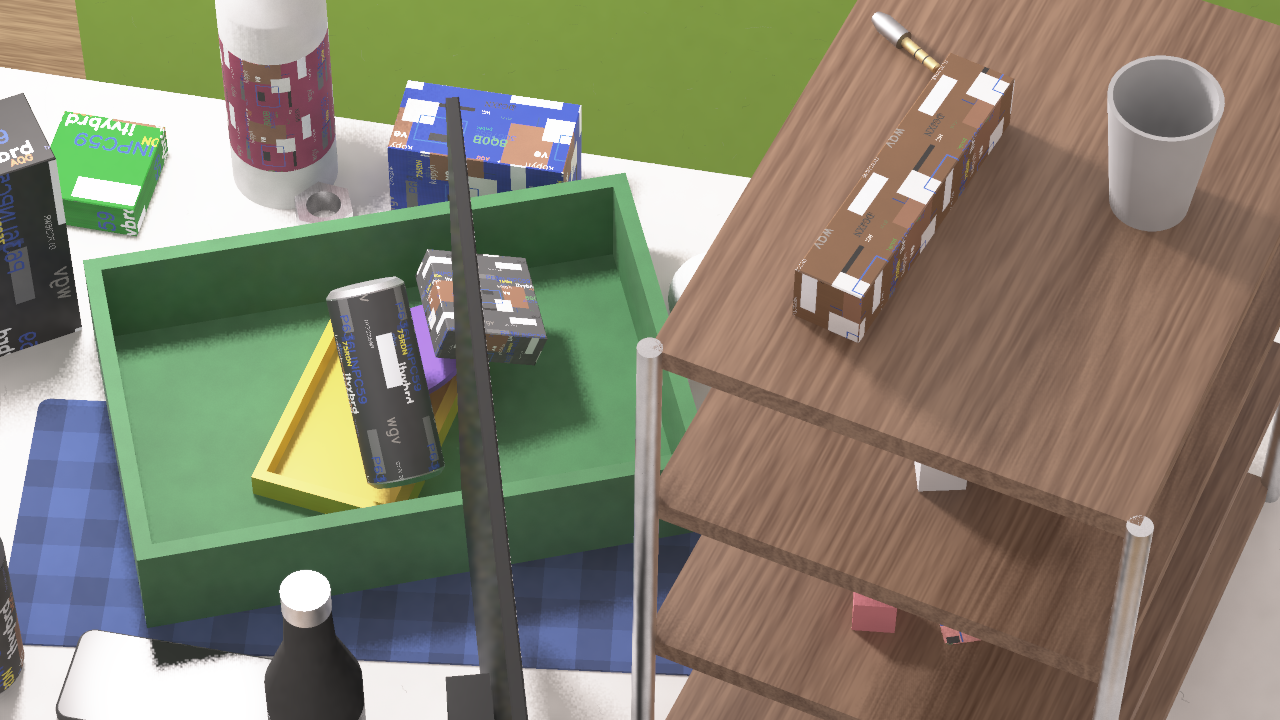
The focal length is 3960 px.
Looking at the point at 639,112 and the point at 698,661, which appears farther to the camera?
the point at 639,112

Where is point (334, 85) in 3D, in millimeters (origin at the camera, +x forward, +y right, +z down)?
(3168, -244, -219)

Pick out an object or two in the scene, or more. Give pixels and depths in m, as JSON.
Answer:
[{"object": "cup", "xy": [1159, 138], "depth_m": 2.189}]

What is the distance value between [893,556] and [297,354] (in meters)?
0.612

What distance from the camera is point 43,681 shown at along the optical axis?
258.0cm

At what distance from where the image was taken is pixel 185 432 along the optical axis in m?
2.705

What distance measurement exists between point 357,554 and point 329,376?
0.600 feet

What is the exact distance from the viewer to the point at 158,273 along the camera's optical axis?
2.718m

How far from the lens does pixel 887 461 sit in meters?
2.331

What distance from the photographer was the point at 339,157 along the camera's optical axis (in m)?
2.872

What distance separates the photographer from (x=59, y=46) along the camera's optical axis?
417.3cm

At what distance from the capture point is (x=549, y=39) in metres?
3.080

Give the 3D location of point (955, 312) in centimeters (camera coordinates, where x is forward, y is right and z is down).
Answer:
(222.2, 17.7, -2.7)

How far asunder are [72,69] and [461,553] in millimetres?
1662

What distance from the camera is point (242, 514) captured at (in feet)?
8.732

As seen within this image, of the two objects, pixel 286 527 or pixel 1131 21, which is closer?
pixel 1131 21

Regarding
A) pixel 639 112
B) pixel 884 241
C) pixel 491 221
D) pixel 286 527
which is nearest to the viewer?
pixel 884 241

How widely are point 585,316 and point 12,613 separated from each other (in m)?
0.476
